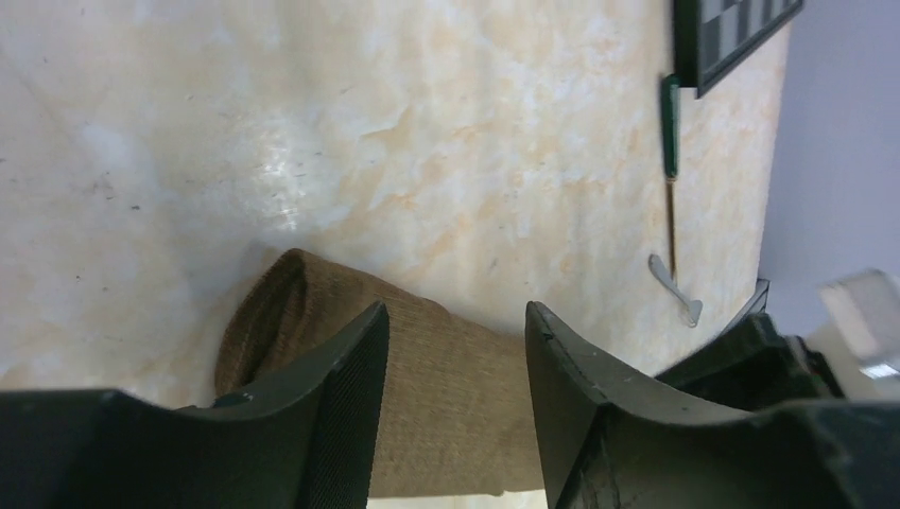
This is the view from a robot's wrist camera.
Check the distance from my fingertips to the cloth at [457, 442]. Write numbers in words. One hundred five millimetres
